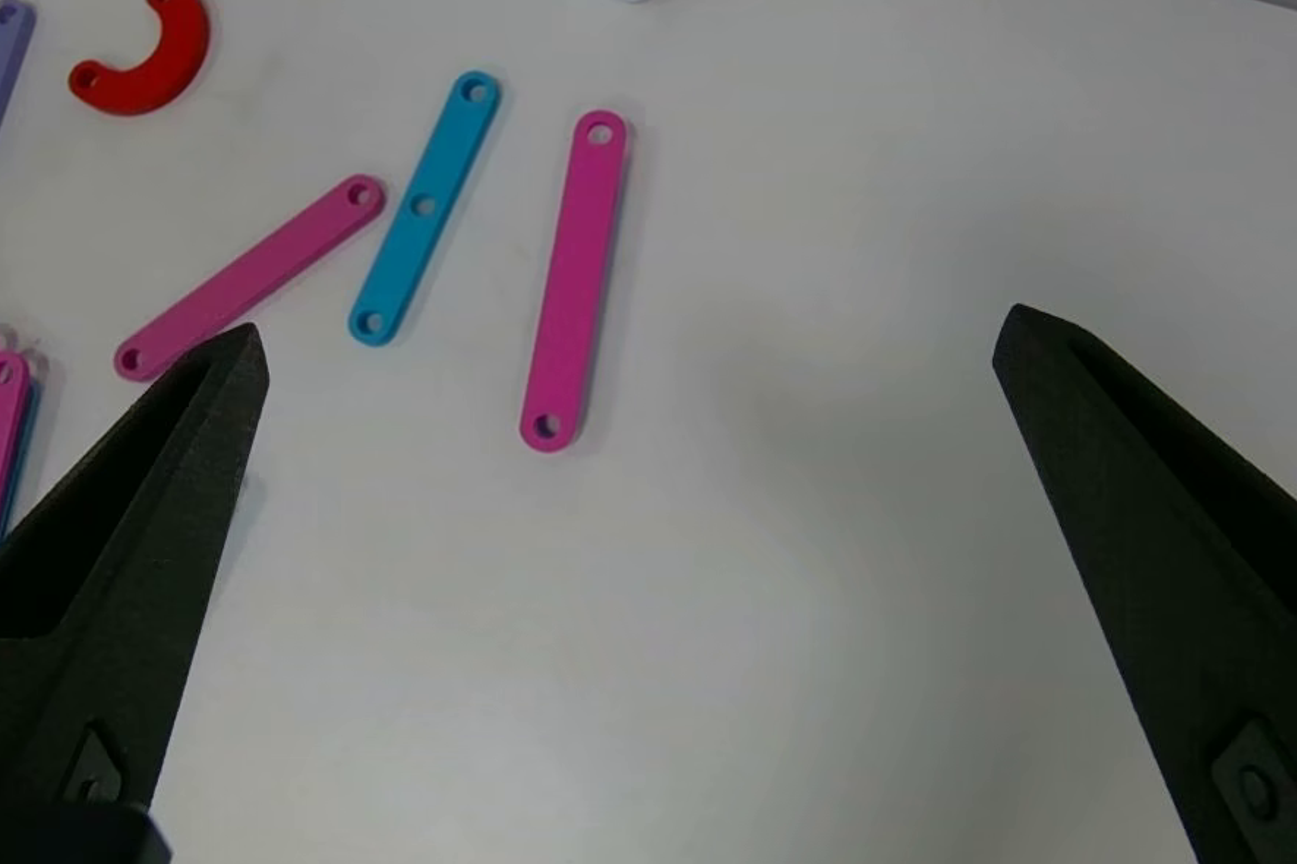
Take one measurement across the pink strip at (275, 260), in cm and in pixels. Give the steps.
Real size ≈ 13.3 cm
Edge pixels: (120, 374), (380, 183)
Apparent size = √((380 - 120)² + (374 - 183)²) = 323 px
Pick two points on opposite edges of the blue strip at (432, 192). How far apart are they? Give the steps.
Real size ≈ 12.0 cm
Edge pixels: (364, 343), (486, 75)
Apparent size = √((486 - 364)² + (343 - 75)²) = 294 px
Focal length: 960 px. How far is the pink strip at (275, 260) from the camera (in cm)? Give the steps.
Depth = focal length × real size / apparent size = 960 × 13.3 / 323 = 39.5 cm
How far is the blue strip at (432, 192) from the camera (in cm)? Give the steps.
Depth = focal length × real size / apparent size = 960 × 12.0 / 294 = 39.2 cm
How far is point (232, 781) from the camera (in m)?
0.348
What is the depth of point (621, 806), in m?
0.325
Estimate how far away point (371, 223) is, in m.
0.387
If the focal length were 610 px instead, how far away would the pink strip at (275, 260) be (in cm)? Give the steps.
Depth = focal length × real size / apparent size = 610 × 13.3 / 323 = 25.1 cm
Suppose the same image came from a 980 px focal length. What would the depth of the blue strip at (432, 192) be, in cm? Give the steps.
Depth = focal length × real size / apparent size = 980 × 12.0 / 294 = 40.0 cm
